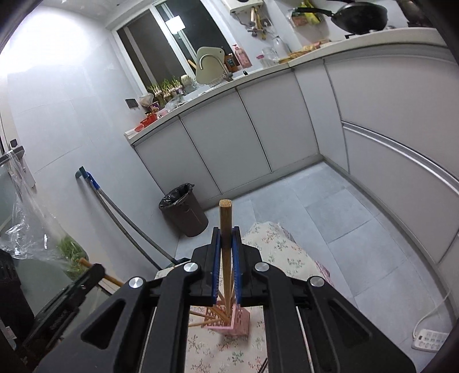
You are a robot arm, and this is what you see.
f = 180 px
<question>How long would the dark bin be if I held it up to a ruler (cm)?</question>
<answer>Approx. 36.5 centimeters.</answer>
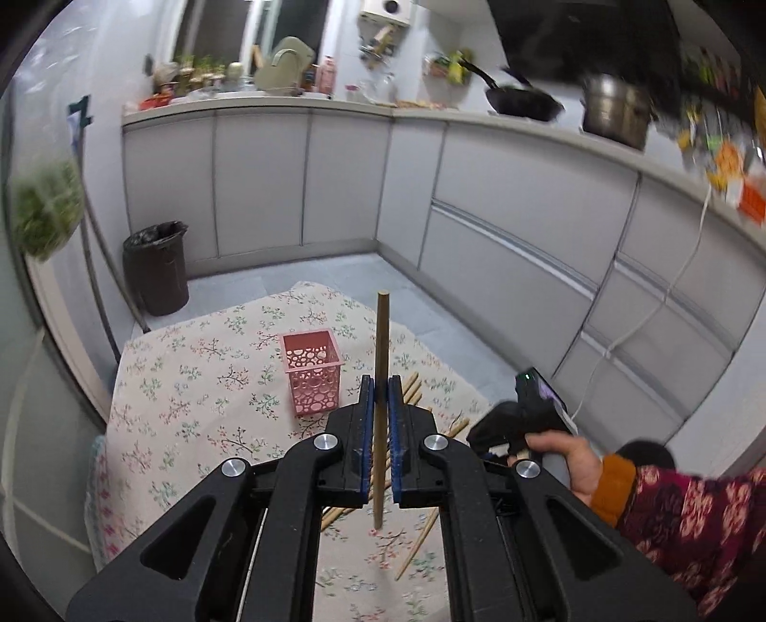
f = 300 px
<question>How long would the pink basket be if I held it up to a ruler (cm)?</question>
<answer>Approx. 12.0 centimeters.</answer>
